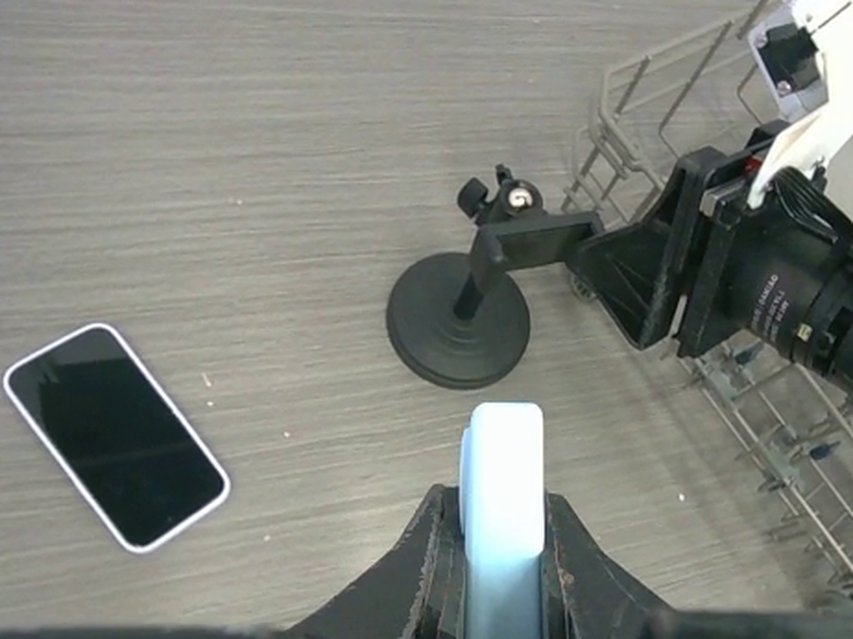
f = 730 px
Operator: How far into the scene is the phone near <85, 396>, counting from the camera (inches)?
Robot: 18.4
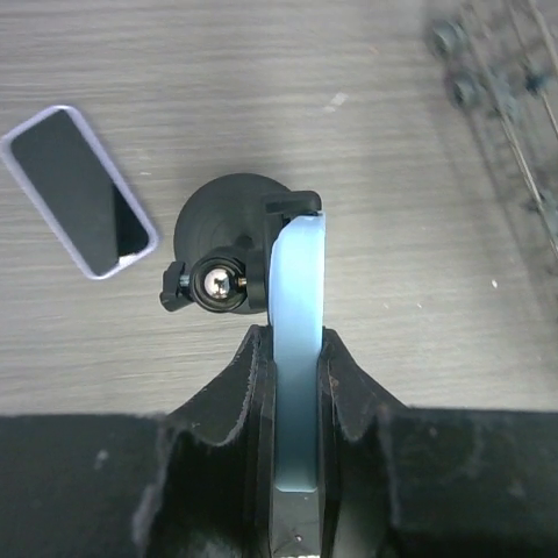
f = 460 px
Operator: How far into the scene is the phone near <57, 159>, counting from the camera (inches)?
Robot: 16.1
